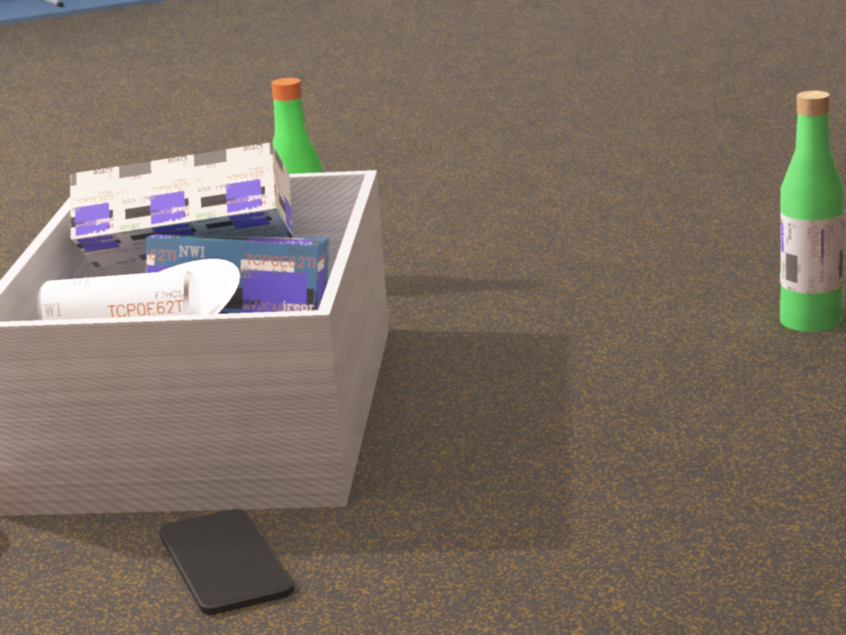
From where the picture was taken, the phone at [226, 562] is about 1.43 m away.
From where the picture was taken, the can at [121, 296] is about 1.59 m away.
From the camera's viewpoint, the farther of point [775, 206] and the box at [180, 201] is point [775, 206].
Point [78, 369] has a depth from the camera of 1.50 m.
